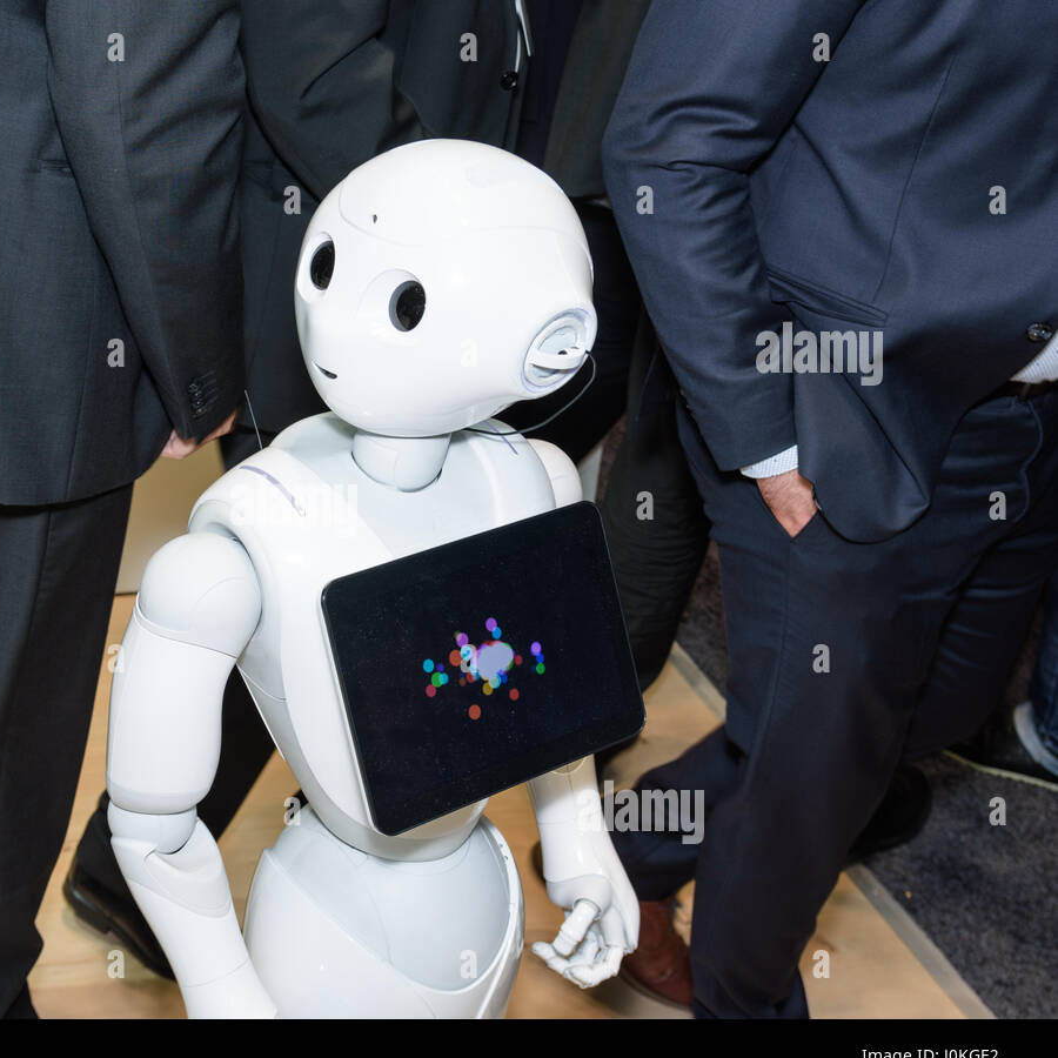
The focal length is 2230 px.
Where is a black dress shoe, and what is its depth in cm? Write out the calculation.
Pixel: (114, 918)
Edge pixels: (66, 872), (175, 977)
Apparent size = sqrt((175 - 66)**2 + (977 - 872)**2) = 151 px
True size ~ 16.7 cm
Distance = focal length * true size / apparent size = 2230 * 16.7 / 151 = 246.6 cm
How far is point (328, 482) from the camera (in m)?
1.715
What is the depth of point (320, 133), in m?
1.986
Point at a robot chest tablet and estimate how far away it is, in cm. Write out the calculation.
Pixel: (481, 665)
Edge pixels: (355, 751), (609, 570)
Apparent size = sqrt((609 - 355)**2 + (751 - 570)**2) = 312 px
True size ~ 23.5 cm
Distance = focal length * true size / apparent size = 2230 * 23.5 / 312 = 168.0 cm
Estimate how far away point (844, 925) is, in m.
2.617
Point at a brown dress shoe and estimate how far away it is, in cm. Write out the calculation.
Pixel: (660, 957)
Edge pixels: (649, 903), (670, 1005)
Apparent size = sqrt((670 - 649)**2 + (1005 - 903)**2) = 104 px
True size ~ 11.6 cm
Distance = focal length * true size / apparent size = 2230 * 11.6 / 104 = 248.7 cm
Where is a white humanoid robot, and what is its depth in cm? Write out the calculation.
Pixel: (328, 508)
Edge pixels: (303, 1016), (444, 141)
Apparent size = sqrt((444 - 303)**2 + (1016 - 141)**2) = 886 px
True size ~ 68.2 cm
Distance = focal length * true size / apparent size = 2230 * 68.2 / 886 = 171.7 cm
